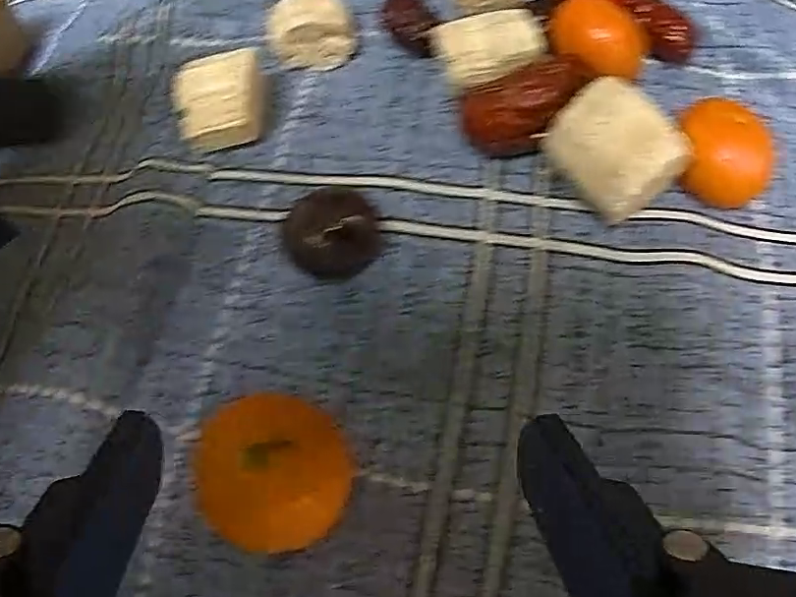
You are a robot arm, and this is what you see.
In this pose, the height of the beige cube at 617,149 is 3.1 centimeters.
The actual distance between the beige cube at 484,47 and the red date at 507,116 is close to 2.9 centimeters.
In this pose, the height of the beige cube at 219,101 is 2.6 centimeters.
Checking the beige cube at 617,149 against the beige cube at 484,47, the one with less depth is the beige cube at 617,149.
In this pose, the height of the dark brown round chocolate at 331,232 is 1.7 centimeters.
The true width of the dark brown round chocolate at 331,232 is 2.6 centimeters.
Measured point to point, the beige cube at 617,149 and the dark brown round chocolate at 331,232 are 7.8 centimeters apart.
